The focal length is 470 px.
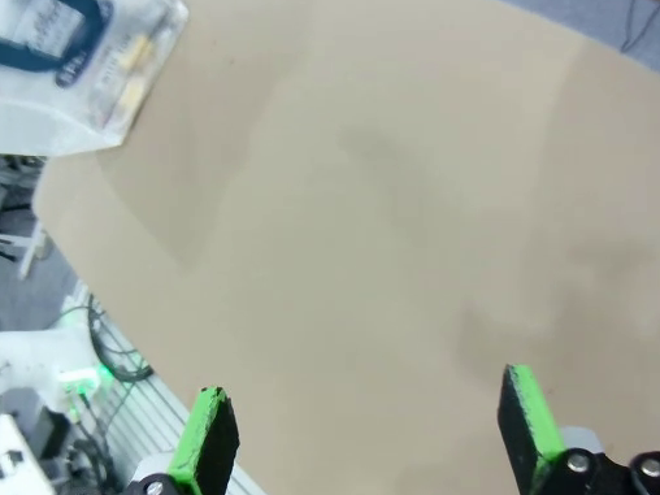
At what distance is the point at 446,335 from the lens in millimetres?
420

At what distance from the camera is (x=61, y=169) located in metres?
0.763

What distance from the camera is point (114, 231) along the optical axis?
26.06 inches

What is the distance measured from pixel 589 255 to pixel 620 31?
117.4cm

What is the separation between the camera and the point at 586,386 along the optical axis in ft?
1.164

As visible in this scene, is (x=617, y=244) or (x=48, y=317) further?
(x=48, y=317)

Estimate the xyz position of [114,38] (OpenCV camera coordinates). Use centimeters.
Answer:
(-30.2, -30.3, 58.0)

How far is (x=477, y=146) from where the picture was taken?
0.425 metres

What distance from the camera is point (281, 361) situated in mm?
500

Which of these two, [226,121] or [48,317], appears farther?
[48,317]

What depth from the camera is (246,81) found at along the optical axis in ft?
1.863

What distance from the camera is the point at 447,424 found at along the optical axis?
0.409 meters

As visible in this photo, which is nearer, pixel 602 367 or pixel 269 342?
pixel 602 367

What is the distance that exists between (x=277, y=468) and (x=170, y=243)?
316 millimetres

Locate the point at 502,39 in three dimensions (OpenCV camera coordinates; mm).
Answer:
(172, -210, 422)

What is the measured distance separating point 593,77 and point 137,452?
93.2 cm

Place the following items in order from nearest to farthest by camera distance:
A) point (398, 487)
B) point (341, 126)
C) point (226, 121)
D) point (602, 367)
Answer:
1. point (602, 367)
2. point (398, 487)
3. point (341, 126)
4. point (226, 121)

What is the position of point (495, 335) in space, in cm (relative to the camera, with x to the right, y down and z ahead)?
(14.9, 7.7, 39.9)

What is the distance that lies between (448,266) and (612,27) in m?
1.215

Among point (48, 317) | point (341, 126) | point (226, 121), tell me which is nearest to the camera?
point (341, 126)

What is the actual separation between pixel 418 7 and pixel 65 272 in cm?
228.8

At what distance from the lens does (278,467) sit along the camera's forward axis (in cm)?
48.8

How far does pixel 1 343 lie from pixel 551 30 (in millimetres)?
966
